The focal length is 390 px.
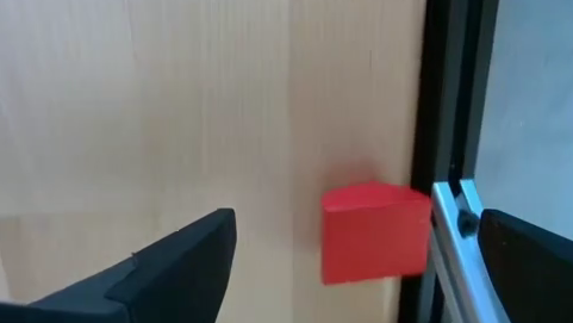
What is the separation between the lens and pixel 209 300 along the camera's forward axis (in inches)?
3.60

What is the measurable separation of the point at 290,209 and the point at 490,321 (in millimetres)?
83

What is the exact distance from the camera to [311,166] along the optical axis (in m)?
0.142

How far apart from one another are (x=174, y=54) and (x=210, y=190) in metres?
0.046

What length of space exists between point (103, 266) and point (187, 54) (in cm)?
7.7

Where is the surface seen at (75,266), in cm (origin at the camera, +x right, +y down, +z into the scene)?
(-7.0, 3.5, 13.4)

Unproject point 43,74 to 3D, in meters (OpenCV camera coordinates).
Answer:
(-0.069, -0.025, 0.115)

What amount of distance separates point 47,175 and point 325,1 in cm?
10.4

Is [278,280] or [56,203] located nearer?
[56,203]

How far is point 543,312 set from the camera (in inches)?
2.89

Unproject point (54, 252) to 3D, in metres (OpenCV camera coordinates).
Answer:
(-0.075, 0.030, 0.131)

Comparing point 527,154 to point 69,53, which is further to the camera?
point 527,154

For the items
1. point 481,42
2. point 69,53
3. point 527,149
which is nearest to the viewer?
point 69,53

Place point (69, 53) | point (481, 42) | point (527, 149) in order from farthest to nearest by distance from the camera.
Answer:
point (527, 149)
point (481, 42)
point (69, 53)

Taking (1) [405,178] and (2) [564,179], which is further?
(2) [564,179]

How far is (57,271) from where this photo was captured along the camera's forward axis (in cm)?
13.3

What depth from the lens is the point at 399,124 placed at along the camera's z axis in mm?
145

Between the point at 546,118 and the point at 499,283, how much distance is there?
1.469 ft

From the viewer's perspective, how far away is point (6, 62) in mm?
113

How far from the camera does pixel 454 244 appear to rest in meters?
0.144

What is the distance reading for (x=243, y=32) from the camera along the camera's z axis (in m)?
0.124

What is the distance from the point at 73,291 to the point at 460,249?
12.9 centimetres

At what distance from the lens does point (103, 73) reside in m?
0.119
